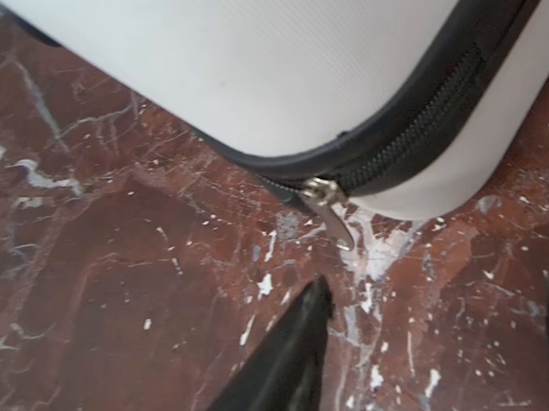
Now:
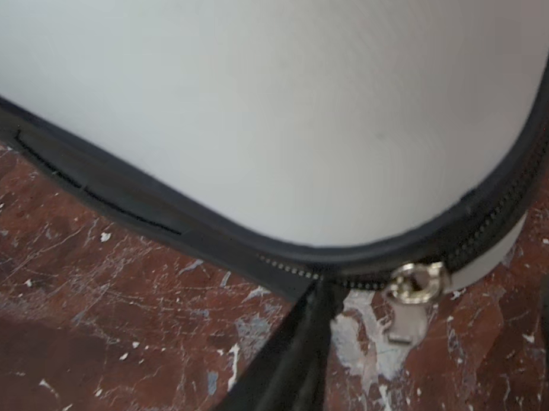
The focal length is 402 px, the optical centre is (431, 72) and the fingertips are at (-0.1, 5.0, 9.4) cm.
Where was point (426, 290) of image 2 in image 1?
[327, 199]
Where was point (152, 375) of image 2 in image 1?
[221, 239]
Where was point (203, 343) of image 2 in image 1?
[253, 225]
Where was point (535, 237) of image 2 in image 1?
[514, 193]
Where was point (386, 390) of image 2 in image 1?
[370, 287]
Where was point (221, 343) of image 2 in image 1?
[265, 227]
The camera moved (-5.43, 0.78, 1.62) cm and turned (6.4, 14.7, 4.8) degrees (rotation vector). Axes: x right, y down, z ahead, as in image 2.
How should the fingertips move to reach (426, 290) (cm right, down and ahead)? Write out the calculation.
In image 1: (327, 199)
Lens distortion: small
With the camera's turn undone = (327, 199) rotated by (-6.4, -14.7, -4.8) degrees = (213, 282)
Shift in x = 213 - 426 = -213 px
Pixels from centre = 213 - 431 = -218 px
Depth = (focal length * move right - pixels from centre * move ahead) / shift = (402 * (-5.43) - (-218) * 1.62) / (-213) = (-2182.86 - (-353.16)) / (-213) = -1829.7 / (-213) = 8.6 cm
Right of the camera: about -0.1 cm
Down from the camera: about 4.4 cm
Offset = (right, down, depth) - fingertips = (-0.1, 4.4, 8.6) - (-0.1, 5.0, 9.4) = (0.0, -0.6, -0.8) cm
Between the fingers? yes
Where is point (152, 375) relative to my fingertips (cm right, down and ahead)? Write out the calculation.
In image 1: (221, 239)
Lens distortion: small
With the camera's turn undone = (221, 239) rotated by (-6.4, -14.7, -4.8) degrees = (67, 363)
Shift in x = 67 - 152 = -85 px
Pixels from centre = 67 - 431 = -364 px
Depth = (focal length * move right - pixels from centre * move ahead) / shift = (402 * (-5.43) - (-364) * 1.62) / (-85) = (-2182.86 - (-589.68)) / (-85) = -1593.18 / (-85) = 18.7 cm
Right of the camera: about -13.0 cm
Down from the camera: about 13.2 cm
Offset = (right, down, depth) - fingertips = (-13.0, 13.2, 18.7) - (-0.1, 5.0, 9.4) = (-12.9, 8.2, 9.3) cm
Between the fingers? no
